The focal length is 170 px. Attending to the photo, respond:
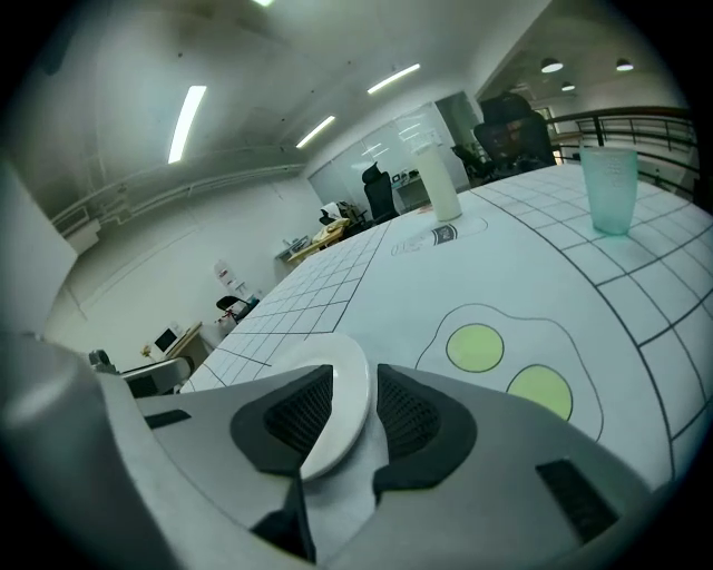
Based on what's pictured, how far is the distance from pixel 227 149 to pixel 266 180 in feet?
5.424

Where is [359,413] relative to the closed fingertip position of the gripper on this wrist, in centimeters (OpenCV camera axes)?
(1.1, 4.7, 0.1)

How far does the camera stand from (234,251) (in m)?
3.054

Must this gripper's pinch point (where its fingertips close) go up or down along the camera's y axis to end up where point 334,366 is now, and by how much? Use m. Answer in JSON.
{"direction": "down", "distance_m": 0.037}

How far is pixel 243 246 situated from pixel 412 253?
12.776 ft

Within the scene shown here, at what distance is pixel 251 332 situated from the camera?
404mm

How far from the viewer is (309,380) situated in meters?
0.083

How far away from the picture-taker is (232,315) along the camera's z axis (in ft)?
7.796

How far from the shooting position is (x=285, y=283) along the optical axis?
0.659 metres

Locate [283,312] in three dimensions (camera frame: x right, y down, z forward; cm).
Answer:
(-17.5, 7.8, 39.8)

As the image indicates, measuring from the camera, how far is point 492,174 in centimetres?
253.0

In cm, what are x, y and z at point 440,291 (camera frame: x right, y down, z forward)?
(10.5, 1.2, 18.9)

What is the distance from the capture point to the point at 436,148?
0.915 feet

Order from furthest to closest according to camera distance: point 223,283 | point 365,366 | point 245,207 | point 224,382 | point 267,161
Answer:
point 267,161, point 245,207, point 223,283, point 224,382, point 365,366

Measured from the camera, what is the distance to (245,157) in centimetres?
319.6

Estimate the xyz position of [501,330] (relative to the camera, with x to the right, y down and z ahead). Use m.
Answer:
(0.123, 0.041, 0.110)

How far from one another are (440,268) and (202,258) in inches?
148.45

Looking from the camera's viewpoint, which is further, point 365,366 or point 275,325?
point 275,325

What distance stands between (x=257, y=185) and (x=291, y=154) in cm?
178.1

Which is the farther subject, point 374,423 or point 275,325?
point 275,325

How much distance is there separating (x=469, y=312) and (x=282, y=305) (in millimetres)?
435

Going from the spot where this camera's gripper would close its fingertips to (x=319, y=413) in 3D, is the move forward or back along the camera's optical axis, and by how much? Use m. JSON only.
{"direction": "back", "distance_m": 0.022}

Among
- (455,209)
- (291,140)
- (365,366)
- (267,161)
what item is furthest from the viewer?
(291,140)

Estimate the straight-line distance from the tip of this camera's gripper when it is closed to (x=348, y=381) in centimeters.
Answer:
5.2

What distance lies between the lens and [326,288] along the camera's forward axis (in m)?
0.377

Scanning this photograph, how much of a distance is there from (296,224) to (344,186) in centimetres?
194.7

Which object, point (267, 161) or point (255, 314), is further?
point (267, 161)
